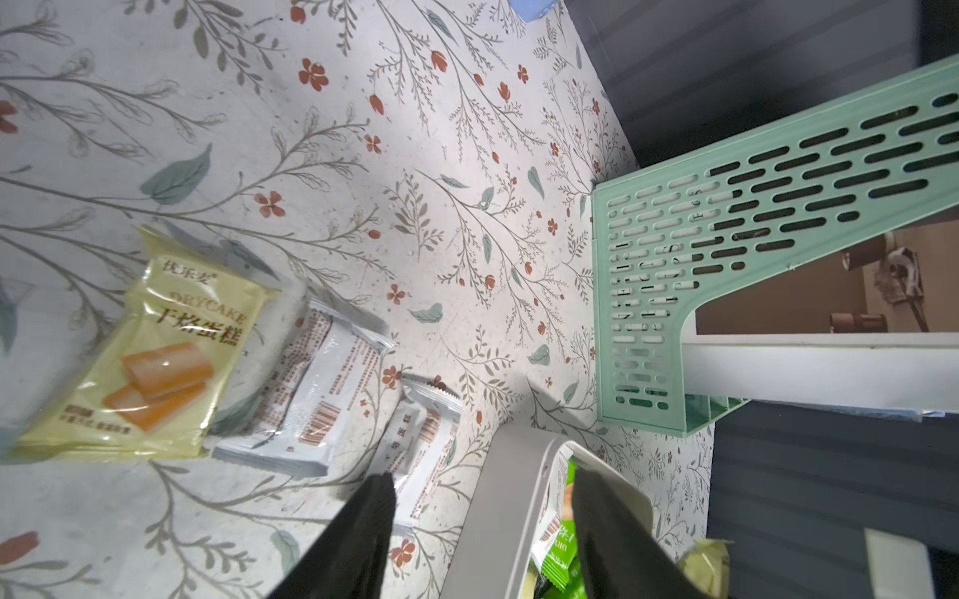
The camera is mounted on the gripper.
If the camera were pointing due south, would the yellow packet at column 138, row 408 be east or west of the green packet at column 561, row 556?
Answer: East
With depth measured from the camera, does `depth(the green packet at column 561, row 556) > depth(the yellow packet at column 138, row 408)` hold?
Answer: Yes
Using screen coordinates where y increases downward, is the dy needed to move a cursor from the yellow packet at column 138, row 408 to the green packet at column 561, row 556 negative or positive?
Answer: Positive
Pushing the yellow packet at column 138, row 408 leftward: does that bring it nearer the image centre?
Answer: No
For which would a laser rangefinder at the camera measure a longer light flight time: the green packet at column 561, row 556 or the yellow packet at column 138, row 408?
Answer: The green packet
